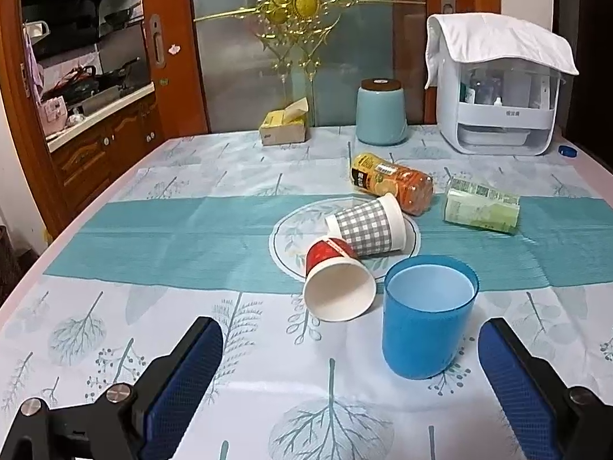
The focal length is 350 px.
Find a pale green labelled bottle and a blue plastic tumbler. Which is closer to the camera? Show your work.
Pale green labelled bottle: at (482, 211), depth: about 44.7 cm
Blue plastic tumbler: at (428, 317), depth: about 23.3 cm
Depths: 23.3 < 44.7
Closer: blue plastic tumbler
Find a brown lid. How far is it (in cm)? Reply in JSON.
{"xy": [381, 85], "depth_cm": 70.4}
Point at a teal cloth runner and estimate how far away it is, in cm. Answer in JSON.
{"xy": [167, 234], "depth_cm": 49.4}
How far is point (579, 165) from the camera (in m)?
0.673
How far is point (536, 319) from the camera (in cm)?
33.5
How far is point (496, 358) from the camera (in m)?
0.099
